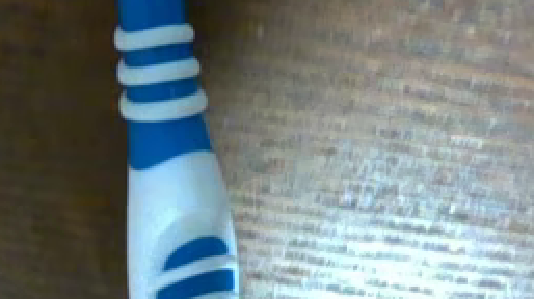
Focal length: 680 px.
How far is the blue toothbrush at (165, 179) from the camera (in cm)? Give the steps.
Actual size ≈ 1.0 cm
Edges: (129, 181), (220, 176)
Size in pixels = √((220 − 129)² + (181 − 176)²) = 91 px
Distance from the camera = focal length × actual size / size in pixels = 680 × 1.0 / 91 = 7.5 cm
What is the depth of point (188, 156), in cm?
7.3
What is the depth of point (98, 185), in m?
0.085
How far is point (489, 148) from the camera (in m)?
0.081
